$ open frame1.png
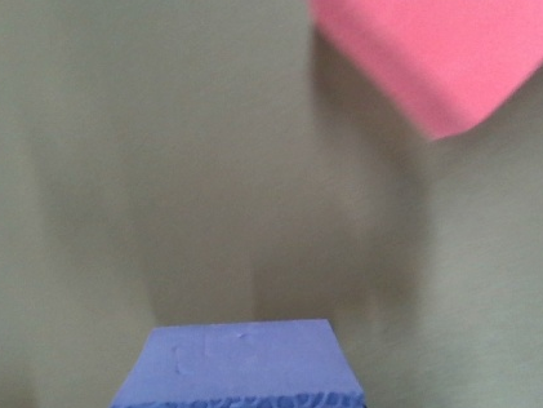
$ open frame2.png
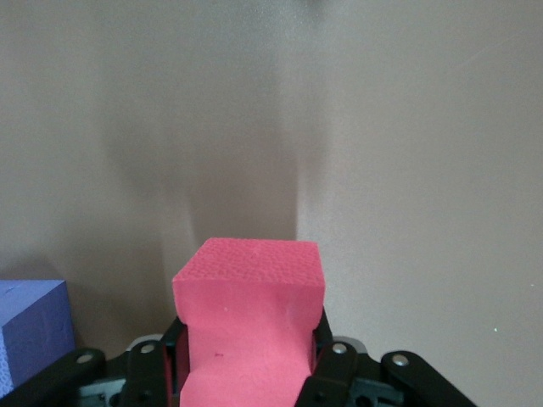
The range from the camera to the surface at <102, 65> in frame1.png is 19.1 cm.
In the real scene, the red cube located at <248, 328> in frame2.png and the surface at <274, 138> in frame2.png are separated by 12.7 cm, point to point.
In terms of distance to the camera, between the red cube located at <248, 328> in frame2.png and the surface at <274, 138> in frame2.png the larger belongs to the surface at <274, 138> in frame2.png.
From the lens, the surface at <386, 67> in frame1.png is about 13.8 cm away.
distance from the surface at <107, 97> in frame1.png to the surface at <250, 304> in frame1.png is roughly 9.5 cm
